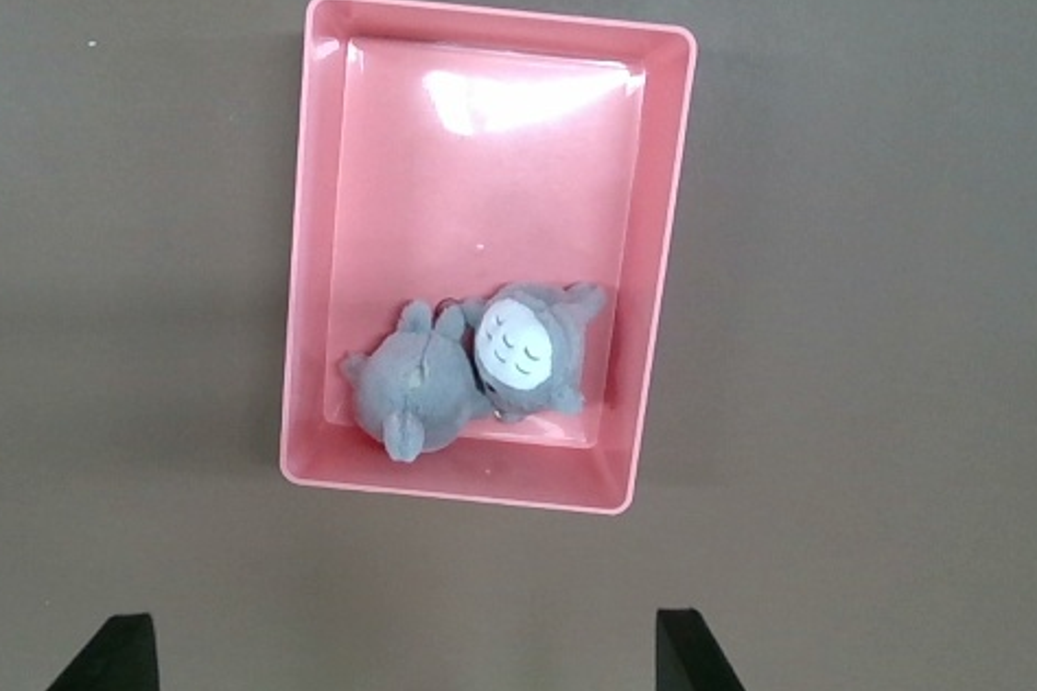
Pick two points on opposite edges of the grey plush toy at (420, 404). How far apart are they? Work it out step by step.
Physical span ≈ 9.2 cm
Edges: (398, 327), (433, 449)
Span in the image = √((433 - 398)² + (449 - 327)²) = 127 px
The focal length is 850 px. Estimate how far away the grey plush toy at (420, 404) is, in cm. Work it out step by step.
Depth = focal length × physical span / span in the image = 850 × 9.2 / 127 = 61.6 cm
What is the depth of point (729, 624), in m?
0.702
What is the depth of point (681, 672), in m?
0.130
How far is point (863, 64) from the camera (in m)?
0.610
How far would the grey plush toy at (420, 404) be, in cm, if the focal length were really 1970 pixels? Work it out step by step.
Depth = focal length × physical span / span in the image = 1970 × 9.2 / 127 = 142.7 cm
